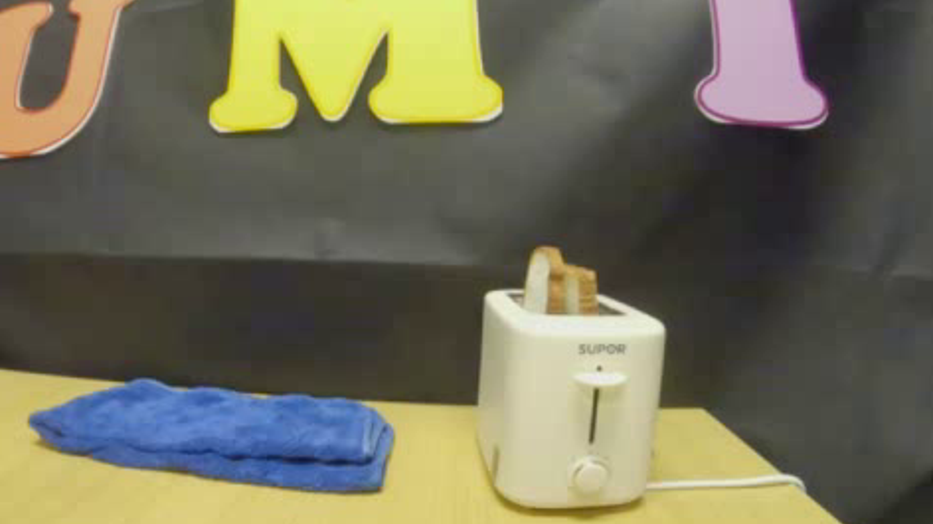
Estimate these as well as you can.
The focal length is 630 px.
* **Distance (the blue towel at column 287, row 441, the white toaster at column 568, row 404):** 0.26 metres.
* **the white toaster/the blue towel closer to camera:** The white toaster.
